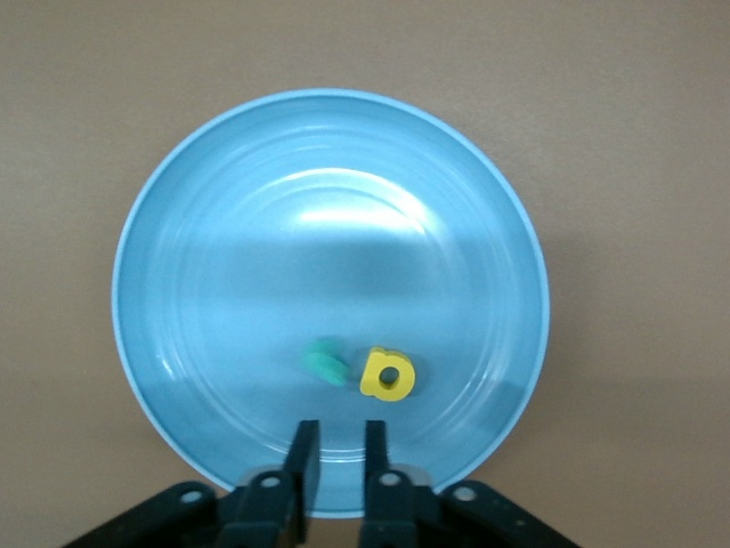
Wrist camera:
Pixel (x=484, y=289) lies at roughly 209 millimetres from the camera.
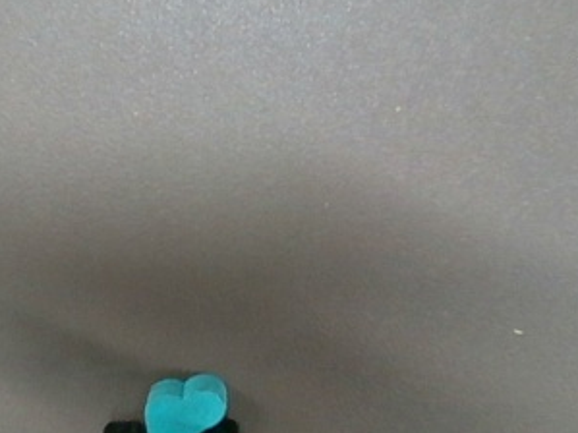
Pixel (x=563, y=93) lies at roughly 153 millimetres from the camera.
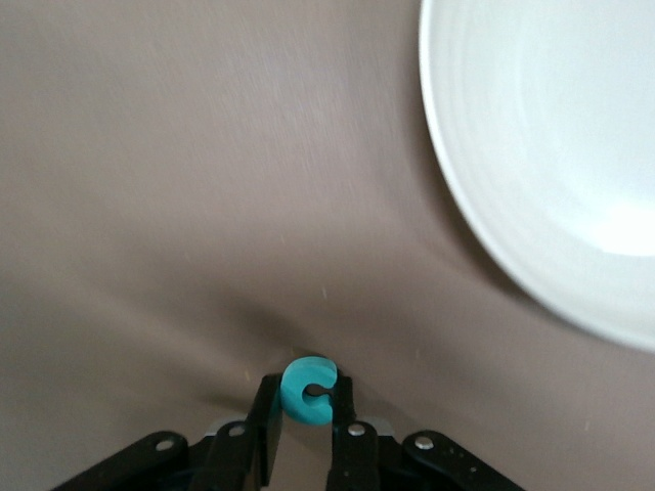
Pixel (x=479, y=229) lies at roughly 132 millimetres from the camera.
